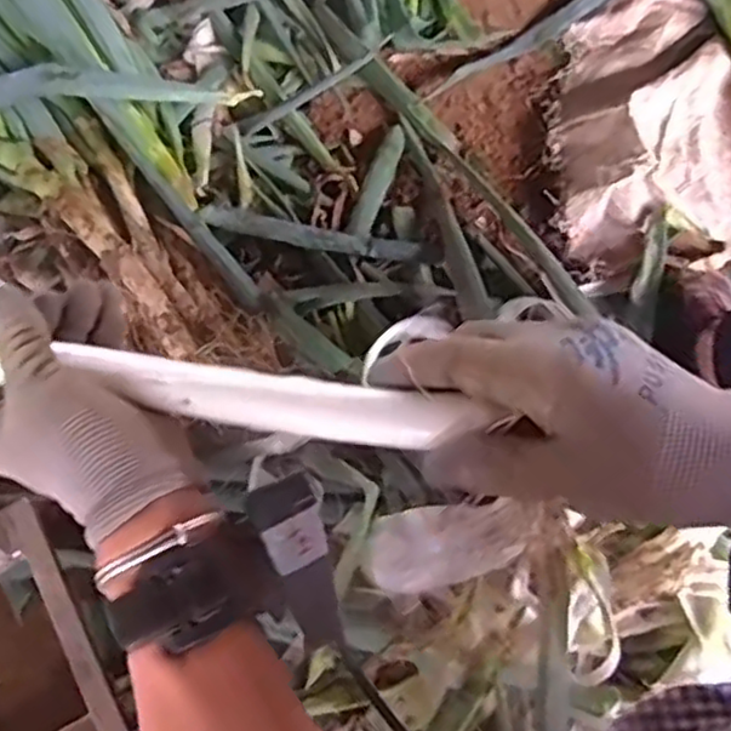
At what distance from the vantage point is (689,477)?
0.292 meters

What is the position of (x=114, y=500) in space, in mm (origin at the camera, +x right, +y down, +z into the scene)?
(-103, 55, 315)

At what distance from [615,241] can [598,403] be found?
730mm

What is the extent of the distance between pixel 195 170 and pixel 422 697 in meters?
0.627

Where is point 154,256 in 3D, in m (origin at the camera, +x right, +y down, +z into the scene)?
(-0.229, -0.118, 0.837)

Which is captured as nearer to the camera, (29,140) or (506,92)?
(29,140)

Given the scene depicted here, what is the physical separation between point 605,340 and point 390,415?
0.283ft

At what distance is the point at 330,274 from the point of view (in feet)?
3.020

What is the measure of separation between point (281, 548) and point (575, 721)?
0.469 metres

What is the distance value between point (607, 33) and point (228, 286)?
25.98 inches

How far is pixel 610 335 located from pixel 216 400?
16.0cm

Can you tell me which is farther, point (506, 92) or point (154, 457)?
point (506, 92)

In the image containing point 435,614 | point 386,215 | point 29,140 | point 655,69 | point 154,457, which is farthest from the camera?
point 655,69

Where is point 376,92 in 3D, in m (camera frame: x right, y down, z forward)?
(0.011, -0.364, 1.070)

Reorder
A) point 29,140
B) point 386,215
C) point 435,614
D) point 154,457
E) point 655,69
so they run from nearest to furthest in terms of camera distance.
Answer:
point 154,457 → point 435,614 → point 29,140 → point 386,215 → point 655,69

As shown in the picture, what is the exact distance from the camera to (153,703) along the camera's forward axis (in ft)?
0.957

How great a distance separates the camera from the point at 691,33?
1.153 meters

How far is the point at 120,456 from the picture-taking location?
1.060 feet

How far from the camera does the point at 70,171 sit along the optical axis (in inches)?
33.96

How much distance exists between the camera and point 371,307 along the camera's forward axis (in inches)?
35.28

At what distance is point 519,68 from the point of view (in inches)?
43.95

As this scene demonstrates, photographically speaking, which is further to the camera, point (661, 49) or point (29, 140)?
point (661, 49)

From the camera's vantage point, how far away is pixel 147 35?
39.65 inches
